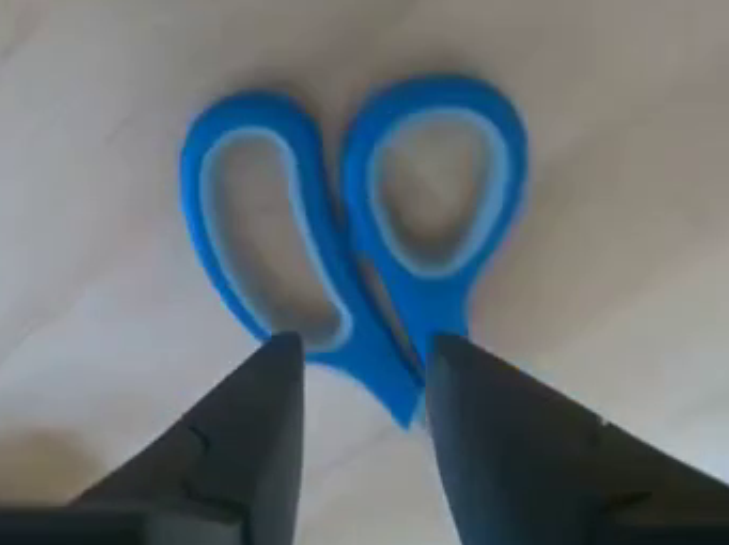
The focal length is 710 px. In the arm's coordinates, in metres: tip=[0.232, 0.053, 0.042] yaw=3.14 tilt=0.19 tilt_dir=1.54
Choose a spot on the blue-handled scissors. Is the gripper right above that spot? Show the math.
Blue-handled scissors: at (353, 227)
Spot straight below the gripper: (341, 215)
Gap right in the picture ≈ 0.003 m
Gap up in the picture ≈ -0.003 m
Picture right, in the arm's axes = (cos(yaw), sin(yaw)) = (cos(3.14), sin(3.14)) = (-1.000, 0.002)
Picture up, in the arm's axes = (-sin(yaw), cos(yaw)) = (-0.002, -1.000)
Move = gap right × picture right + gap up × picture up = 0.003 × (-1.000, 0.002) + (-0.003) × (-0.002, -1.000) = (-0.003, 0.003) m
Target = tip + move = (0.232, 0.053) + (-0.003, 0.003) = (0.229, 0.056) m
Length of the move = √((-0.003)² + 0.003²) = 0.004 m
Lined up (within 0.02 m)? 0.004 < 0.02, so yes
